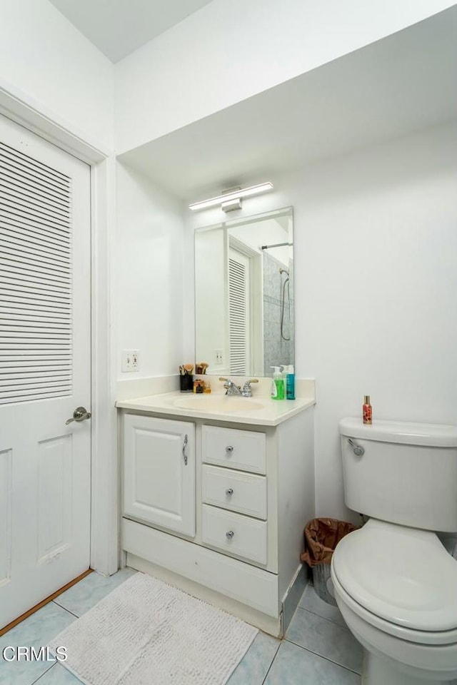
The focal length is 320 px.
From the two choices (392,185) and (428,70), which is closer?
(428,70)

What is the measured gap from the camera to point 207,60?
1.41 metres

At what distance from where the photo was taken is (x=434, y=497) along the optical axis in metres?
1.26

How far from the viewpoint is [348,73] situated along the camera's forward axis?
1.19 meters

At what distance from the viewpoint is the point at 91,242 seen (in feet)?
5.43

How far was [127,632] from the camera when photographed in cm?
125

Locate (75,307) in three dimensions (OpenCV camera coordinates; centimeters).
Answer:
(-76, -17, 158)

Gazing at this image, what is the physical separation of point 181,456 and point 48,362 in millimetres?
746

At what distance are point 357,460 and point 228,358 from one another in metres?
0.93

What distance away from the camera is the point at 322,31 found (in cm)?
116

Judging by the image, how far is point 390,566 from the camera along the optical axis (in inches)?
41.7

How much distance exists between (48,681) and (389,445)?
4.89ft

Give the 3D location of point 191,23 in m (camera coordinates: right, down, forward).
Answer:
(-0.17, -1.45, 1.45)

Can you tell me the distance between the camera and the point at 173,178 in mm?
1925

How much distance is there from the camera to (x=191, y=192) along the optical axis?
210 cm

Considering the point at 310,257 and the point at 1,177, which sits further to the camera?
the point at 310,257

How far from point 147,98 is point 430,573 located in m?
2.27

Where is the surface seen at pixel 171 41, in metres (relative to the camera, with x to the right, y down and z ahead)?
(-0.27, -1.42, 1.50)

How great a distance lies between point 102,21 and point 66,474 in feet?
6.95

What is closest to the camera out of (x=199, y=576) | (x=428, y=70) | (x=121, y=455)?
(x=428, y=70)

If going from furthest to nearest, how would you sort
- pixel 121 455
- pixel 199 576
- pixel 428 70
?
pixel 121 455 > pixel 199 576 > pixel 428 70

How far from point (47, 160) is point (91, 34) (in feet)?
2.18

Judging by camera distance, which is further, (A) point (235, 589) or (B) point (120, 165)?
(B) point (120, 165)
